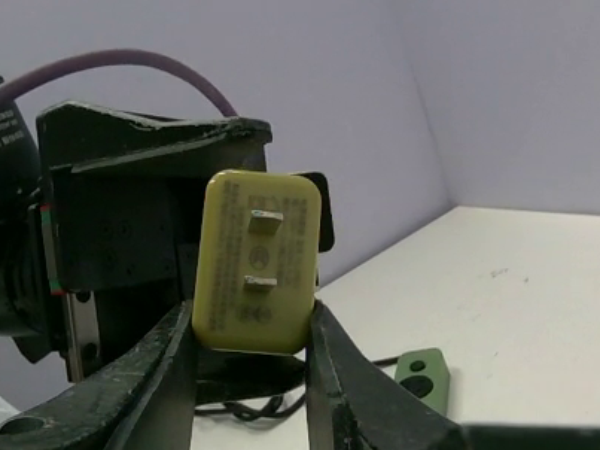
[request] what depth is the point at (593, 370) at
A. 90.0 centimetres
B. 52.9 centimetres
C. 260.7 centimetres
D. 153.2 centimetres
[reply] B
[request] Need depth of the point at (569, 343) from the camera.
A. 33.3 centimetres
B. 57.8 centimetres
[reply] B
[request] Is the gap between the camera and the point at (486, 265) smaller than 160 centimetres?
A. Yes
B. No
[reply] A
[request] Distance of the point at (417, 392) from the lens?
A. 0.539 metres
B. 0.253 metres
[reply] A
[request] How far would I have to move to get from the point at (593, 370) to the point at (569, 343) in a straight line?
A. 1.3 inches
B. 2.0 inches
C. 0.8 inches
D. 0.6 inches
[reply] B
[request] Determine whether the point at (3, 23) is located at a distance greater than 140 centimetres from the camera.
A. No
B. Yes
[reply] A
